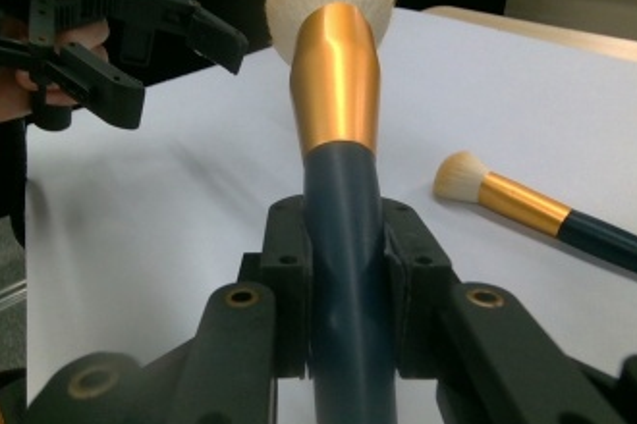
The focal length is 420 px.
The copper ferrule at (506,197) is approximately 1.8 cm in width.
